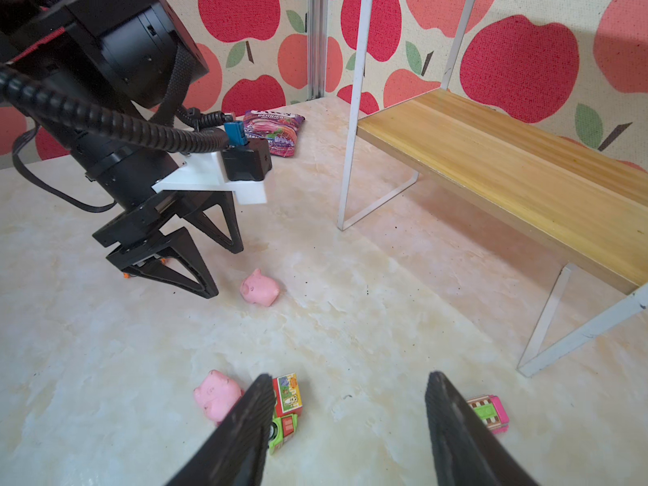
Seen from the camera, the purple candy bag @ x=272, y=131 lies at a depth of 22in.
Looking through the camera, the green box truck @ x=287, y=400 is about 10in away.
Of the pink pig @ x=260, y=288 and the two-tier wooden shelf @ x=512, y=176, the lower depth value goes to the two-tier wooden shelf.
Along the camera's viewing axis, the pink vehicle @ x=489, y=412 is 9in out.
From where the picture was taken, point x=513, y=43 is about 16in away.
